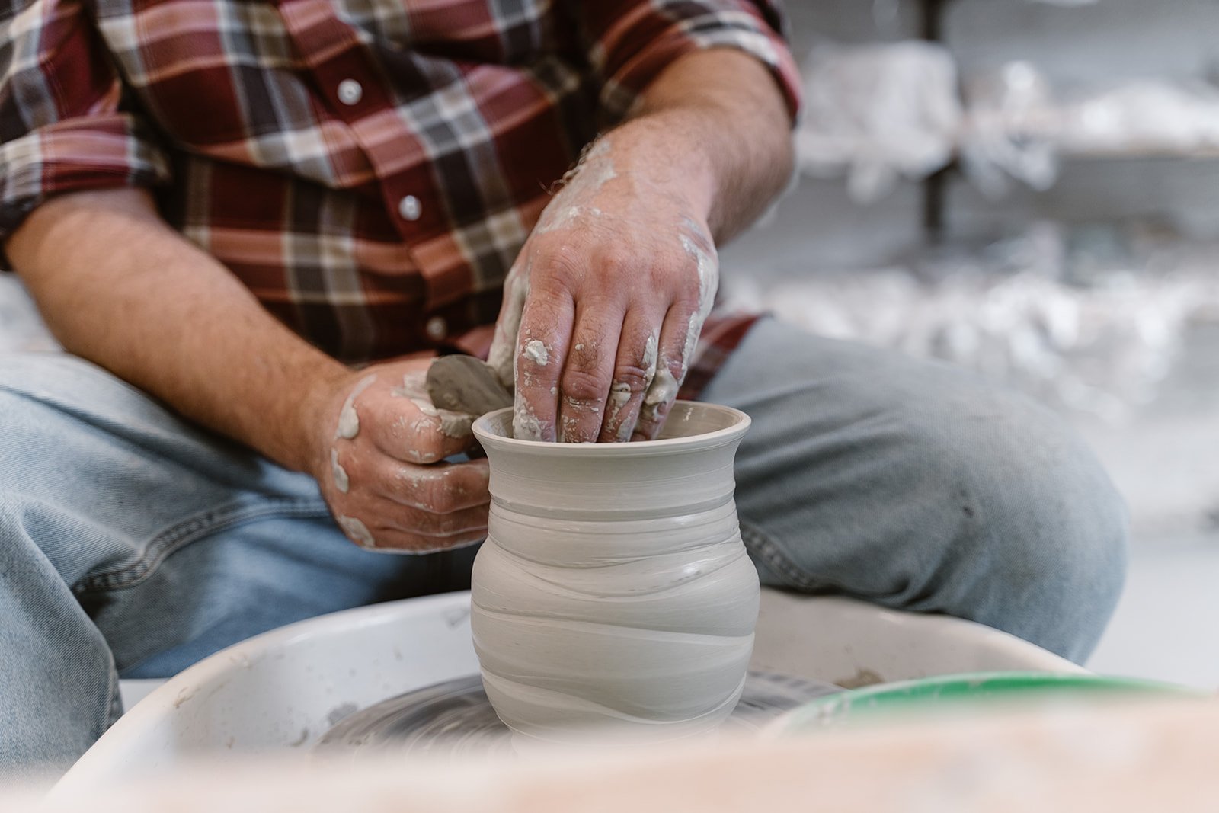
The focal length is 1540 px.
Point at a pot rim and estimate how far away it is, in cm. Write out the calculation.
Pixel: (625, 447)
Edges: (483, 443), (749, 426)
Apparent span = √((749 − 483)² + (443 − 426)²) = 267 px
Physical span ≈ 12.1 cm
Depth = focal length × physical span ÷ apparent span = 1540 × 12.1 ÷ 267 = 69.8 cm
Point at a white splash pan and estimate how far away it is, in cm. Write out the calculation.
Pixel: (444, 648)
Edges: (56, 788), (1080, 670)
Apparent span = √((1080 − 56)² + (788 − 670)²) = 1031 px
Physical span ≈ 56.9 cm
Depth = focal length × physical span ÷ apparent span = 1540 × 56.9 ÷ 1031 = 85.0 cm
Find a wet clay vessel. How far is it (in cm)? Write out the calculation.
Pixel: (615, 581)
Edges: (593, 731), (680, 401)
Apparent span = √((680 − 593)² + (731 − 401)²) = 341 px
Physical span ≈ 15.6 cm
Depth = focal length × physical span ÷ apparent span = 1540 × 15.6 ÷ 341 = 70.5 cm
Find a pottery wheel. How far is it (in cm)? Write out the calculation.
Pixel: (485, 731)
Edges: (314, 745), (840, 690)
Apparent span = √((840 − 314)² + (745 − 690)²) = 529 px
Physical span ≈ 27.3 cm
Depth = focal length × physical span ÷ apparent span = 1540 × 27.3 ÷ 529 = 79.5 cm
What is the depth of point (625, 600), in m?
0.697
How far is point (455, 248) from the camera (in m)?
1.026
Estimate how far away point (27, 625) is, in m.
0.765
